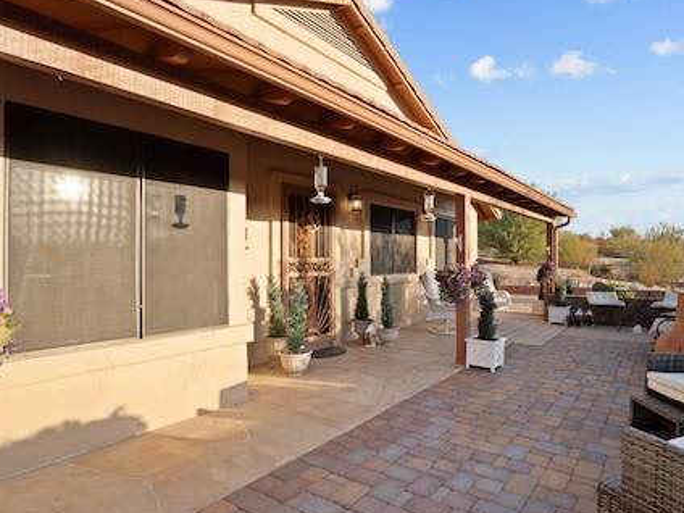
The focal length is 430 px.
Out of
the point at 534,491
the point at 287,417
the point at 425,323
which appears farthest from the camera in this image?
the point at 425,323

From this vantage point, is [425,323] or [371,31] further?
[425,323]

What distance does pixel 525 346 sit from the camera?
7284 millimetres

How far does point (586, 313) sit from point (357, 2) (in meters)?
7.90

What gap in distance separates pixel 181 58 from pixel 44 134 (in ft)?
5.24

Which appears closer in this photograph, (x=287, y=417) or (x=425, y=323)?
(x=287, y=417)

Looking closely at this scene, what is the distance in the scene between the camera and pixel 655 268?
16.1m

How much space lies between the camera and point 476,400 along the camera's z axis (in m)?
4.64

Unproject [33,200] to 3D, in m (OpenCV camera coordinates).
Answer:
(-2.23, -0.42, 3.52)

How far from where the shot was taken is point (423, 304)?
1015 centimetres

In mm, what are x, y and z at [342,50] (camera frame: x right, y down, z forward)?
(65, -3638, 7601)

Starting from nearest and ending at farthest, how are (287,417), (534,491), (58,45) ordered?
(58,45)
(534,491)
(287,417)

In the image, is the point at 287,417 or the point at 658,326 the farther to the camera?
the point at 658,326

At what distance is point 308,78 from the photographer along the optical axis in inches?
126

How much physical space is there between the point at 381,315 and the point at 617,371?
12.7 ft

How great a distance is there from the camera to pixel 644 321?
862 cm

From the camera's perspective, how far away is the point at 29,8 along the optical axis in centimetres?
227

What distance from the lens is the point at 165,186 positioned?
4.25 metres

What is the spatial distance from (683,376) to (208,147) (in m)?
4.91

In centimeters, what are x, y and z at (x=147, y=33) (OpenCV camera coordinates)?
(-106, -125, 256)

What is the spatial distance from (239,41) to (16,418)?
3.08 metres

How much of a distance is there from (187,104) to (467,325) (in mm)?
4746

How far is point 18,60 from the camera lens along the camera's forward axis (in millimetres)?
2284
